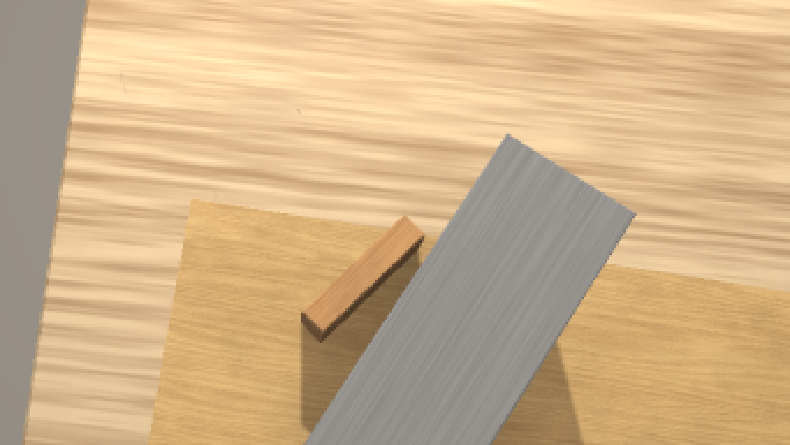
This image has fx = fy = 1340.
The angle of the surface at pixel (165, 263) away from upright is 90 deg.
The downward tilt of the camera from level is 75 deg.
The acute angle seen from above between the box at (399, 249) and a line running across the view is 45 deg.
